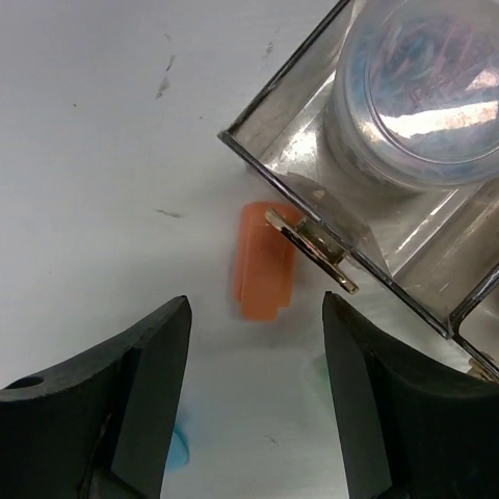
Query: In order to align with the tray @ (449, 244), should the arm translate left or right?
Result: Right.
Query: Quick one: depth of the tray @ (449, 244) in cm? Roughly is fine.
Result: Approx. 16 cm.
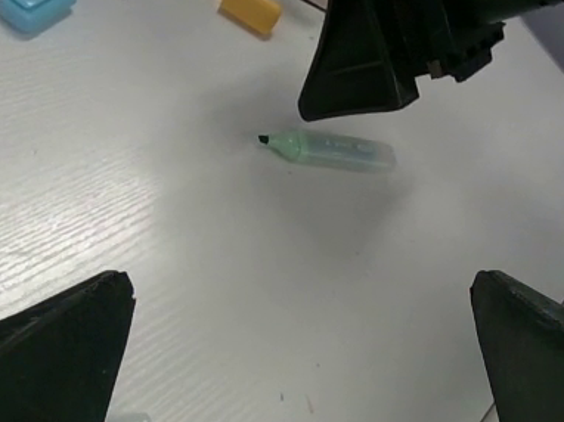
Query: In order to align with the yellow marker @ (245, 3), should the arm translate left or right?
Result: Left.
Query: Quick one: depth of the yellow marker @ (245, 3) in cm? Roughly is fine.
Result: Approx. 40 cm.
